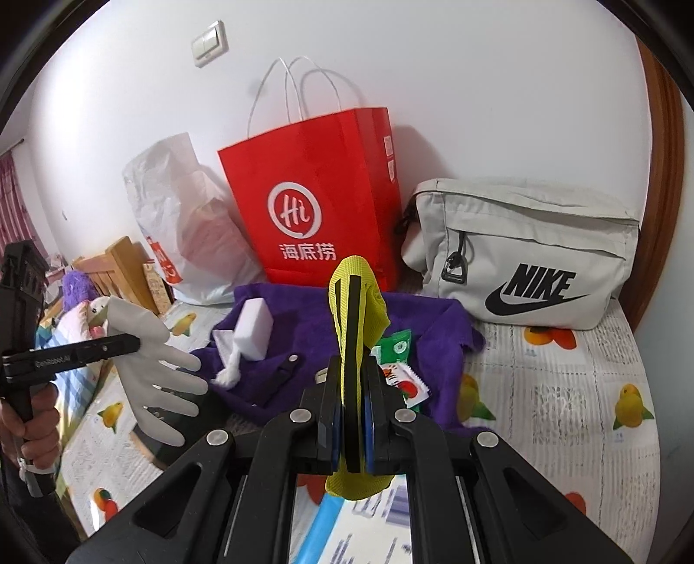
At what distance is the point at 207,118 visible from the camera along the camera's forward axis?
1.317 feet

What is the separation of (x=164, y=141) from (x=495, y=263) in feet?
1.635

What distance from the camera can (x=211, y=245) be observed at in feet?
1.325

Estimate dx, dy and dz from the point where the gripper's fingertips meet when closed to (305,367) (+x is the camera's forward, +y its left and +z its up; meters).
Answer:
(0.198, 0.062, -0.056)

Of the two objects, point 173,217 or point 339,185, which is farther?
point 173,217

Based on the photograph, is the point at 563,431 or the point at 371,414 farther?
the point at 563,431

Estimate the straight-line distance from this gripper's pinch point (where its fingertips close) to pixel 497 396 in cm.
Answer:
21.1

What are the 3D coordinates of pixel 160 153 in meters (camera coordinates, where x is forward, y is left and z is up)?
(0.289, 0.296, 0.218)

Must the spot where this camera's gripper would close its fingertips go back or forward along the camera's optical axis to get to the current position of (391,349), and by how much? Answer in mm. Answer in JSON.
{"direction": "forward", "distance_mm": 186}

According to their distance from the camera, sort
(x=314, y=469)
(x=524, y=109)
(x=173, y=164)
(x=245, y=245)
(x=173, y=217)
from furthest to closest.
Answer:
(x=245, y=245), (x=173, y=217), (x=173, y=164), (x=524, y=109), (x=314, y=469)

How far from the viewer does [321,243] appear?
36.5 cm

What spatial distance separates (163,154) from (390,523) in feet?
1.694

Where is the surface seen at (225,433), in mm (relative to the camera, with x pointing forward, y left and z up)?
(63, 36, -40)

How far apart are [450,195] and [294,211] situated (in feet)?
0.669

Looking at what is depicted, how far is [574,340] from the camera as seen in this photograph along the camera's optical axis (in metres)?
0.268

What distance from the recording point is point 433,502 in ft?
0.137

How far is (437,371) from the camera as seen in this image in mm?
266

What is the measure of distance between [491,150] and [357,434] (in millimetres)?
406

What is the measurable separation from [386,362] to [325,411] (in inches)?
9.22

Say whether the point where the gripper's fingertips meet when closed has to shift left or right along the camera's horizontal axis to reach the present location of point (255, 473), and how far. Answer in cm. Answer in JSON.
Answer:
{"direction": "left", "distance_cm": 2.4}

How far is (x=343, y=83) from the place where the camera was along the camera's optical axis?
0.317 meters

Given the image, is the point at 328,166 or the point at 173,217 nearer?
the point at 328,166

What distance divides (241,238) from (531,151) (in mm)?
515

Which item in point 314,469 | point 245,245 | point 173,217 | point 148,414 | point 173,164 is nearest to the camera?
point 314,469

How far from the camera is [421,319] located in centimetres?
33.7

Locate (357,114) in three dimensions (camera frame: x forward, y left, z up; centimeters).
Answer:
(24.5, -0.5, 19.9)

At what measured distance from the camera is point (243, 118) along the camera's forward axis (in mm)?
390
